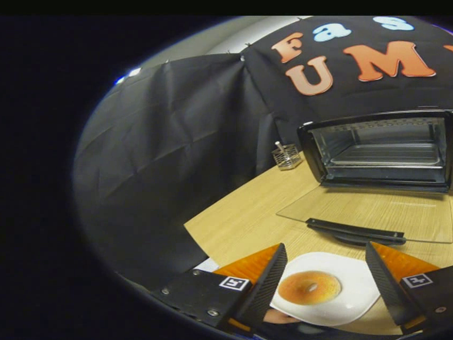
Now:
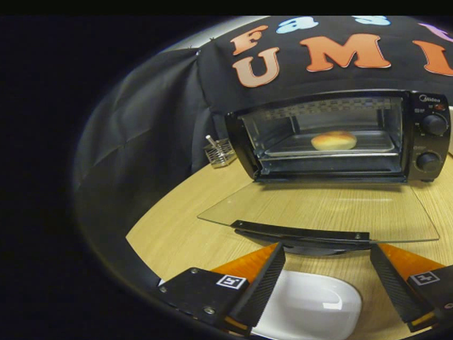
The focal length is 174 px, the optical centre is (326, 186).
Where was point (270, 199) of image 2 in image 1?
[332, 200]
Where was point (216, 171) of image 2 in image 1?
[283, 173]
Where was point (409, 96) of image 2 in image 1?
[449, 116]
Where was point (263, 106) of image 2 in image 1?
[329, 123]
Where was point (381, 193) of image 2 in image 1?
[426, 200]
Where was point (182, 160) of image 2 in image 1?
[247, 161]
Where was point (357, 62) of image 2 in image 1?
[404, 71]
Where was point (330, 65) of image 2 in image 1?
[380, 74]
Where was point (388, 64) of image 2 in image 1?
[433, 72]
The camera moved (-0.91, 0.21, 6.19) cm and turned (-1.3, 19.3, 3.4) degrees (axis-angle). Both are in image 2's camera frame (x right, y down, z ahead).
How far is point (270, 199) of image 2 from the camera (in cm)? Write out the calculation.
Same point in image 1: (332, 200)
Lens distortion: small
With the camera's turn undone = (332, 200) rotated by (1.3, -19.3, -3.4) degrees = (273, 198)
Shift in x = 273 - 270 = 3 px, too small to triangulate
Depth by eye ≈ 34.3 cm
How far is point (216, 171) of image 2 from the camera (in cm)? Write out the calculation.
Same point in image 1: (283, 173)
Lens distortion: too large to triangulate
Depth by eye ≈ 54.1 cm
